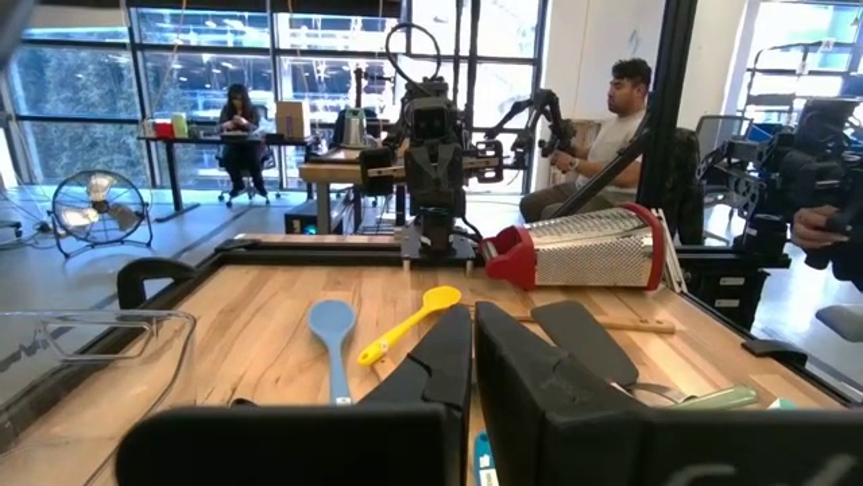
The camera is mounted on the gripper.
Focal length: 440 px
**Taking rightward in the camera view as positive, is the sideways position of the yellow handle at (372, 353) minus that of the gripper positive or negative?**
negative

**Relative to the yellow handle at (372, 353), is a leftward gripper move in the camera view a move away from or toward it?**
toward

